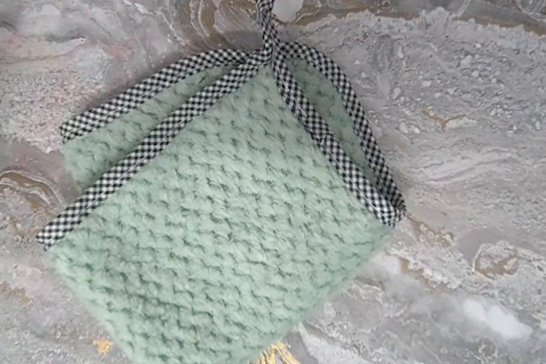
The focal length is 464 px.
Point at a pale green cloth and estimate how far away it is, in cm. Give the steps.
Position in the image: (220, 238)
Endpoints: (80, 297), (356, 96)
Size in pixels = sqrt((356 - 80)**2 + (297 - 96)**2) = 341 px
True size ~ 15.6 cm
Depth = focal length * true size / size in pixels = 464 * 15.6 / 341 = 21.2 cm
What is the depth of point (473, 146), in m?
0.230
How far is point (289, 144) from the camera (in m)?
0.213
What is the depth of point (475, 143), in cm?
23.0
